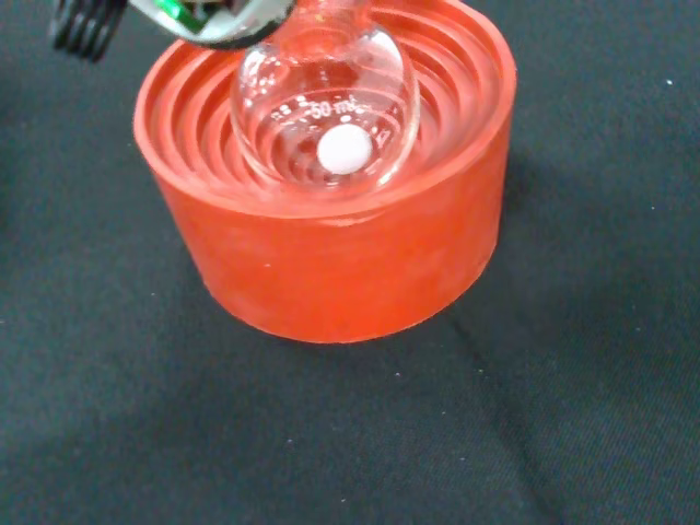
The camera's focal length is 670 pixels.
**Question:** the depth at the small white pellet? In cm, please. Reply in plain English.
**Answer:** 15.6 centimeters or so.

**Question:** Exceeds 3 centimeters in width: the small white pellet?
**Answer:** no

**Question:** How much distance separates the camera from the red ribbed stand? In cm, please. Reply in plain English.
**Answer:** 14.5 centimeters or so.

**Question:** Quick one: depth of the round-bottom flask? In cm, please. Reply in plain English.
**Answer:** The depth is 15.6 centimeters.

